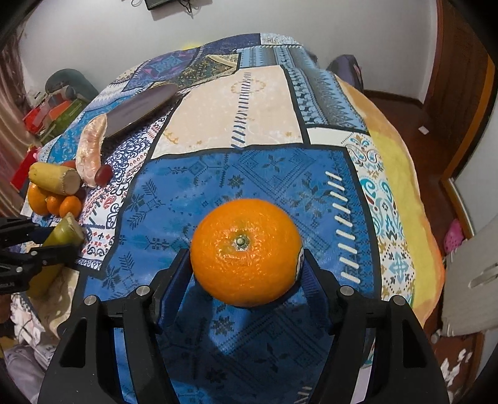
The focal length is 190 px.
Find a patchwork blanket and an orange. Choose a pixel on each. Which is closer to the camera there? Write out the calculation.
Patchwork blanket: at (261, 124), depth ≈ 19.3 cm
Orange: at (246, 250), depth ≈ 8.6 cm
Depths: 8.6 < 19.3
Closer to the camera: orange
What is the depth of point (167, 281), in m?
0.079
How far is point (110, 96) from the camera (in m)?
0.421
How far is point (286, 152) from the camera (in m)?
0.165
